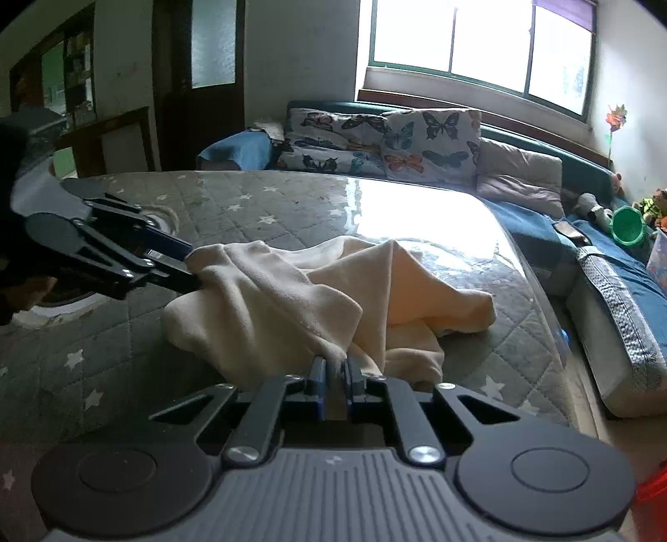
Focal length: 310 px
range delta the spot at pixel column 233, row 111 minus the spot at pixel column 193, row 378 (inches): 70.7
range delta the spot at pixel column 571, row 251 minus the spot at pixel column 502, row 367 (inches): 35.3
the spot at pixel column 489, row 73 camera depth (inches): 72.2
the spot at pixel column 264, row 317 z-depth (inches): 6.4
